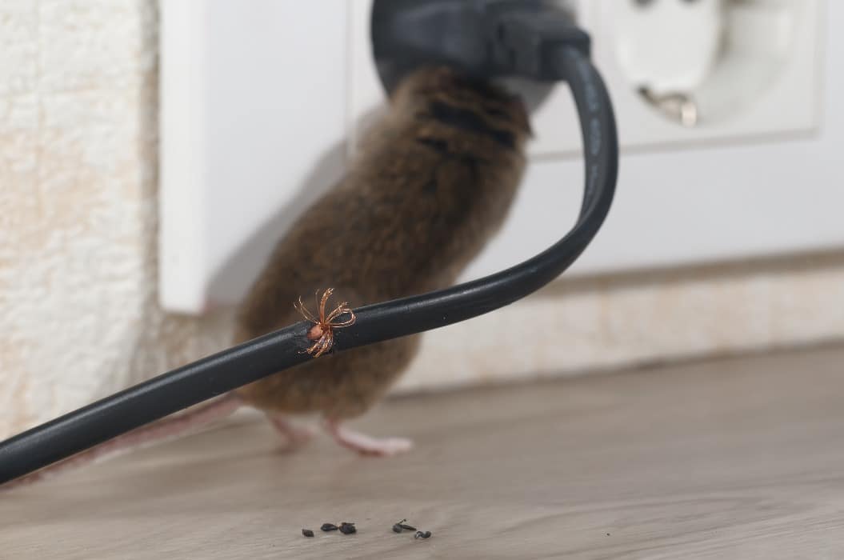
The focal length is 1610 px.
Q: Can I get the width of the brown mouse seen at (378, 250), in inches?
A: 1.0 inches
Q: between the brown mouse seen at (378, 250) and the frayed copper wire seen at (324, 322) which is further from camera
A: the brown mouse
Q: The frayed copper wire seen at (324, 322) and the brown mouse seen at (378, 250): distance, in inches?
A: 2.9 inches
